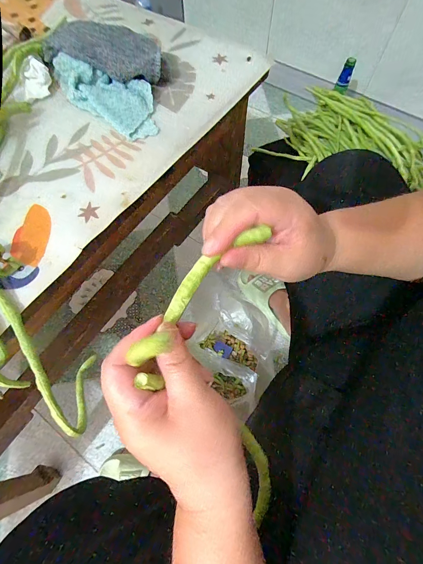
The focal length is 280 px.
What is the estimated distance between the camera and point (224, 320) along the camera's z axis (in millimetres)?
471

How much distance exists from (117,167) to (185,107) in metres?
0.117

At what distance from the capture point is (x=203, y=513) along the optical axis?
0.516 feet

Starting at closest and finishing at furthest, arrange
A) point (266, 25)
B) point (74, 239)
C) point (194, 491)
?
point (194, 491), point (74, 239), point (266, 25)

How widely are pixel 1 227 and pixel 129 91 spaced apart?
20.6cm

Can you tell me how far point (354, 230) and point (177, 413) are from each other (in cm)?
19.4

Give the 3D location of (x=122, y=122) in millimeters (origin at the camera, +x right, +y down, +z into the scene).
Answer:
(-99, -177, 315)

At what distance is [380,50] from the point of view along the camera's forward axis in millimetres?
831

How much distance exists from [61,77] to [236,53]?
40.89 inches

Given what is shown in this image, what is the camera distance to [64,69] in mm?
346

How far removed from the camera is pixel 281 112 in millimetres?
1098

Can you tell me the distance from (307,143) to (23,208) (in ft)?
2.021

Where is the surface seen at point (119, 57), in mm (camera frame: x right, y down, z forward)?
(-103, -250, 316)

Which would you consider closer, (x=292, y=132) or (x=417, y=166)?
(x=417, y=166)

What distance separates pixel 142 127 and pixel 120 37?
10.5 centimetres

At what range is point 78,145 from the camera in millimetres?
312

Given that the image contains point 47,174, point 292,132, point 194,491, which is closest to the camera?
point 194,491

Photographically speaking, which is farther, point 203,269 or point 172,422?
point 203,269

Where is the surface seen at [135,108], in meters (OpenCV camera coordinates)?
(-0.087, -0.197, 0.322)

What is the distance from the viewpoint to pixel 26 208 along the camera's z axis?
0.277 metres

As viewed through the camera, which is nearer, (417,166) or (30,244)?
(30,244)

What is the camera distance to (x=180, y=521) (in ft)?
0.542

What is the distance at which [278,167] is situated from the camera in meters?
0.726
